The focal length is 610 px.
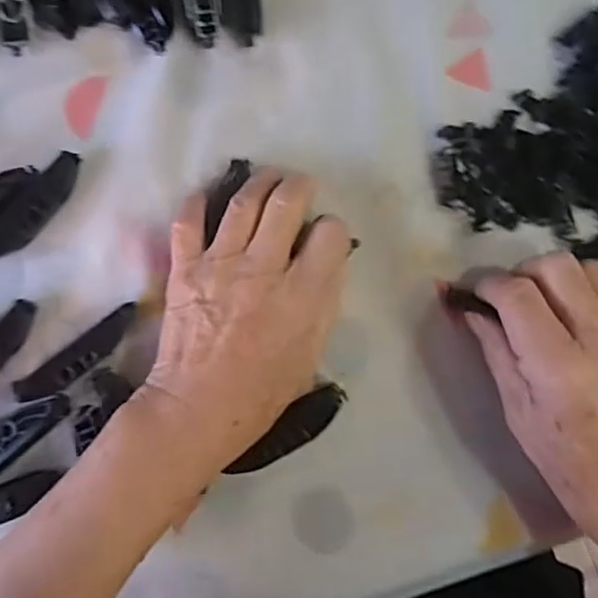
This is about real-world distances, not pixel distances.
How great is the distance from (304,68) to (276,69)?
16 mm

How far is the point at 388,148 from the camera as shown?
1.115 feet

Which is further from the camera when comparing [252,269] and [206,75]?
[206,75]

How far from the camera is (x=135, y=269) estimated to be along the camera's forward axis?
352 millimetres

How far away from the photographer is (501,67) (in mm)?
338

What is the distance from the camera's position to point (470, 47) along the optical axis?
338mm

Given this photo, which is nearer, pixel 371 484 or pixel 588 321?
pixel 588 321

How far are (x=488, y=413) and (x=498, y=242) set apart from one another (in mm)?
92

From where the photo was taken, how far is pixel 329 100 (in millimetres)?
342

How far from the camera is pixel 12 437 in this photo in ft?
1.137

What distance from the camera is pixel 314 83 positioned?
0.342 m

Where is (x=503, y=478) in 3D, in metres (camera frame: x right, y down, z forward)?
(0.108, 0.090, 0.347)

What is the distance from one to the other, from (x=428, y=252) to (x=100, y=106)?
21.1 cm

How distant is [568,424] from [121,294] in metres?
0.238

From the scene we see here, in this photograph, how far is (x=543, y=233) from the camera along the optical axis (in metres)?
0.344

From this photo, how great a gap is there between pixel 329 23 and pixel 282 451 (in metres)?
0.243

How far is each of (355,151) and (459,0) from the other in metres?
0.109

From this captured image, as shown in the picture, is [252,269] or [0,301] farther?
[0,301]

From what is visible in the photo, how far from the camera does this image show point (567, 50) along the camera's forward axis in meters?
0.333

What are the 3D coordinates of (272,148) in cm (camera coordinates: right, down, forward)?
(-1.5, -8.9, 34.1)

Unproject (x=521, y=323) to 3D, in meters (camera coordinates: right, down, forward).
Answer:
(0.103, 0.008, 0.293)
